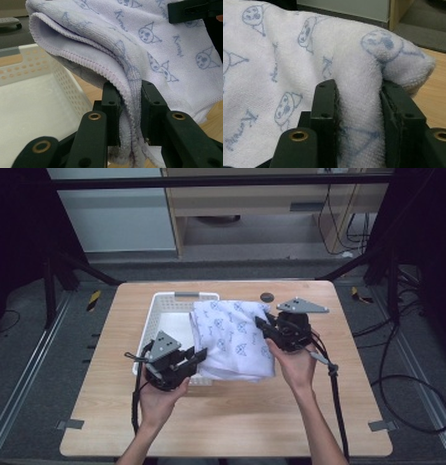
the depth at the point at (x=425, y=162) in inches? The depth is 2.8 in.
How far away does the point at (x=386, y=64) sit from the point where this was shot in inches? Its depth is about 3.8 in.
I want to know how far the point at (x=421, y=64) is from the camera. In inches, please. Somewhere near 3.9 in.
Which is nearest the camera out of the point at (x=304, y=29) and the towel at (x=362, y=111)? That would be the towel at (x=362, y=111).
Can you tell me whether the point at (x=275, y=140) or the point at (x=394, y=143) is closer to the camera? It's the point at (x=394, y=143).
